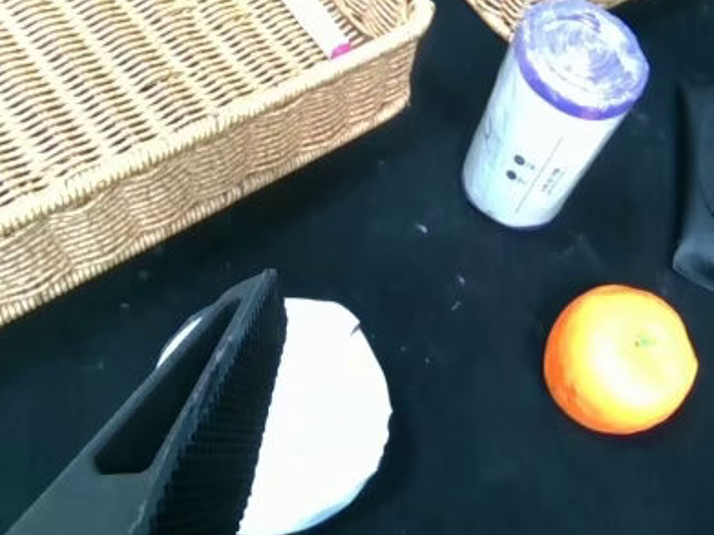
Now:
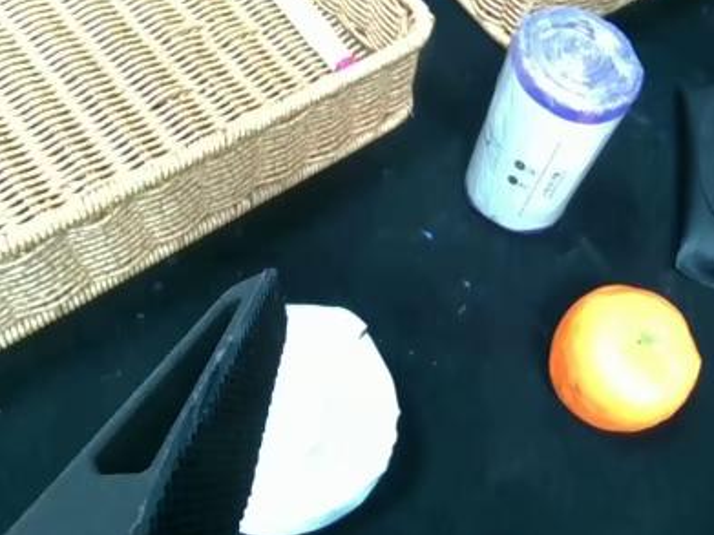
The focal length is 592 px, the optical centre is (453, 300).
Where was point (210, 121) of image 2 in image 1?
[201, 105]
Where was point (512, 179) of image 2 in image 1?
[510, 174]
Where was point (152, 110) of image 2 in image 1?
[140, 92]
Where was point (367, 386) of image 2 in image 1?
[359, 383]
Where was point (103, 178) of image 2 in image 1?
[87, 161]
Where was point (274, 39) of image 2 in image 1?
[269, 22]
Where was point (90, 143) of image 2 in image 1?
[75, 125]
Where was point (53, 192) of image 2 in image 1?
[35, 175]
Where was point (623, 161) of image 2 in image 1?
[622, 159]
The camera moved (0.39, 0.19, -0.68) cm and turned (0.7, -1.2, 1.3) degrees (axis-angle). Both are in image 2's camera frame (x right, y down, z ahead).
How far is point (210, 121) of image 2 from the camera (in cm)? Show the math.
Match in image 1: (201, 105)
Lens distortion: small
With the camera's turn undone = (201, 105) rotated by (-0.7, 1.2, -1.3) degrees = (212, 120)
Disparity in x = 212 - 210 = 2 px, too small to triangulate
Depth ~ 33.6 cm
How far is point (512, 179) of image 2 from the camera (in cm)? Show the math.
Match in image 1: (510, 174)
Lens distortion: small
With the camera's turn undone = (510, 174) rotated by (-0.7, 1.2, -1.3) degrees = (520, 180)
Disparity in x = 520 - 512 = 8 px, too small to triangulate
Depth ~ 31.5 cm
